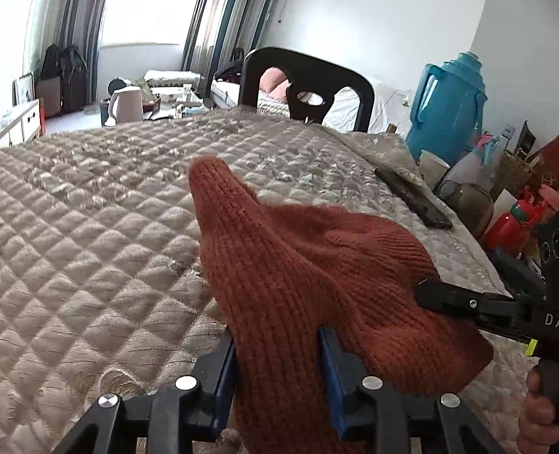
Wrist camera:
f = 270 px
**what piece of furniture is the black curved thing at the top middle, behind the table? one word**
chair

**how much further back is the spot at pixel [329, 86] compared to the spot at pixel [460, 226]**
about 25.4 centimeters

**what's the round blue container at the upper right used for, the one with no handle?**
it does have a handle

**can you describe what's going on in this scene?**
black grippers are holding up a rust-coloured piece of fabric over a table with a quilted beige cover. there's a black chair behind the table and a blue jug among some clutter on the right. further back, the room has curtains and bright windows.

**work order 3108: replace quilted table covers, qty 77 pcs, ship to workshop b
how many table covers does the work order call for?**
77 pcs

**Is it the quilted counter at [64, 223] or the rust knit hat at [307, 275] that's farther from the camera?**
the quilted counter

